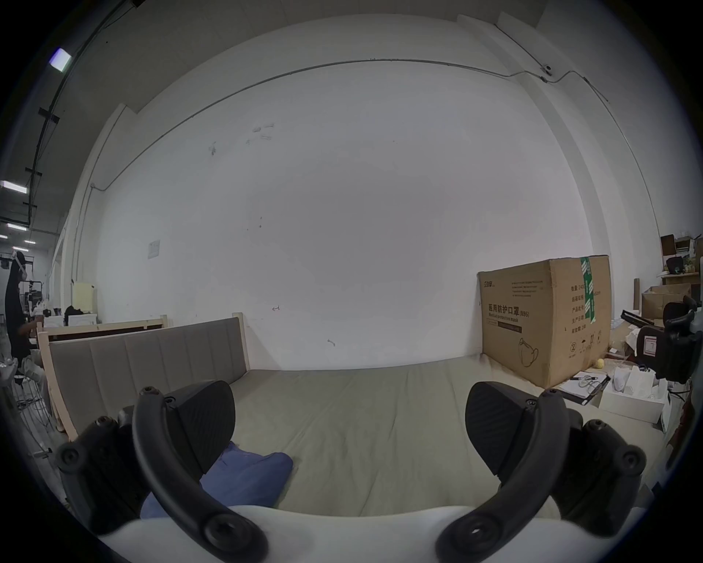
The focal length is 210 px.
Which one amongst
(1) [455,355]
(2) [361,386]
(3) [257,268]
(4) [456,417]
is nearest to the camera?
(4) [456,417]

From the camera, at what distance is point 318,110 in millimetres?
1294

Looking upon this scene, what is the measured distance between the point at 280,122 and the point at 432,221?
1.434 metres

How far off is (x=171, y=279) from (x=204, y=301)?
1.520 ft

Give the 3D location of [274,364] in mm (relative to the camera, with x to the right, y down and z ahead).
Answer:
(-497, 528, 1220)

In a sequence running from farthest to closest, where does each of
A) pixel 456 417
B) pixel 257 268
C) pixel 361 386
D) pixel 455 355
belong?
1. pixel 257 268
2. pixel 455 355
3. pixel 361 386
4. pixel 456 417

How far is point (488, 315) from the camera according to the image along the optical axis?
1031mm

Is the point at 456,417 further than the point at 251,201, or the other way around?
the point at 251,201

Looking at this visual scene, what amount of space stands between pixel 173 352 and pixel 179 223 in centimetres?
129.9

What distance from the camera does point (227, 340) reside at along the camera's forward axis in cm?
104.4

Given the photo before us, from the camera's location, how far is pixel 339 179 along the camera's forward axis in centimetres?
124.3

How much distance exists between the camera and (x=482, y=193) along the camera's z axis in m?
1.150

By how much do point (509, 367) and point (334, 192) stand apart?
4.626 ft

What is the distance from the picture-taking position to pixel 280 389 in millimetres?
906

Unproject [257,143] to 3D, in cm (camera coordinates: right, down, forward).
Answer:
(-76.0, -112.3, 132.4)

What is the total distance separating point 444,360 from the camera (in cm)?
109.6

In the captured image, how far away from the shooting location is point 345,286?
1.207 metres

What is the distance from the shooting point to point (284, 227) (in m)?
1.259

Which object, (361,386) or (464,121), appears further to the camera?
(464,121)

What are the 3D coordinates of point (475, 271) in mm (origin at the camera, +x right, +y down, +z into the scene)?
(764, -65, 1138)

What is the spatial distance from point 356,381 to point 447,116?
198.2 cm

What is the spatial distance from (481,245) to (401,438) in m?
1.167

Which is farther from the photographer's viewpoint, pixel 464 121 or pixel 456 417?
pixel 464 121
